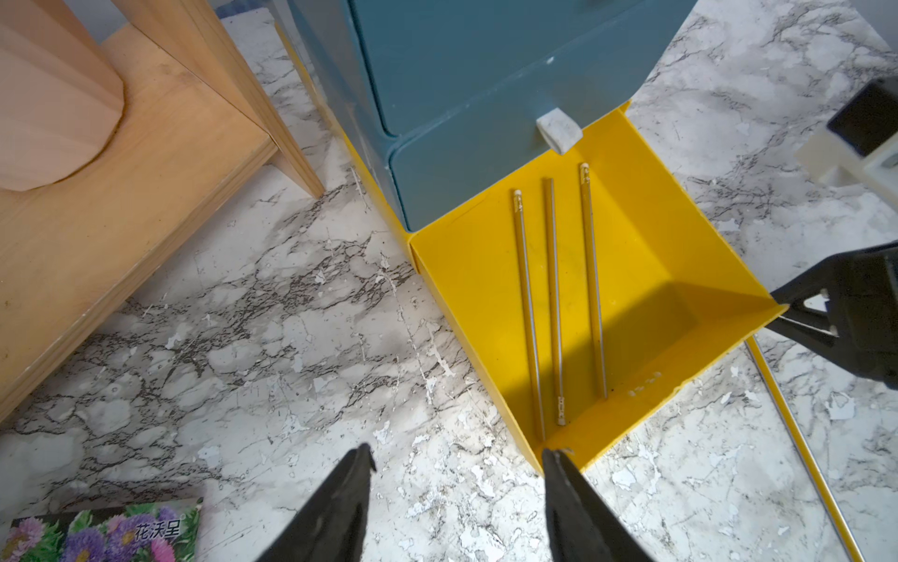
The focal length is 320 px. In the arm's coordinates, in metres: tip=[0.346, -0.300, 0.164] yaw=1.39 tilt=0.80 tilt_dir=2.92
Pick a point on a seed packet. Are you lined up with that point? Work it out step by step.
Seed packet: pixel (112, 530)
Where the gripper would land if lowered straight down: (444, 427)
Offset right in the image ≈ -0.213 m
Offset up in the image ≈ -0.055 m
Image right, in the arm's axes = (cos(yaw), sin(yaw)) = (cos(1.39), sin(1.39)) = (0.180, 0.984)
Image up, in the arm's axes = (-sin(yaw), cos(yaw)) = (-0.984, 0.180)
Move = offset right × image right + offset up × image up = -0.213 × (0.180, 0.984) + (-0.055) × (-0.984, 0.180) = (0.016, -0.219) m
Target = tip + move = (0.346, -0.300) + (0.016, -0.219) = (0.362, -0.519) m
Distance to move = √(0.016² + (-0.219)²) = 0.220 m
Lined up (within 0.02 m)? 0.220 ≥ 0.02, so no
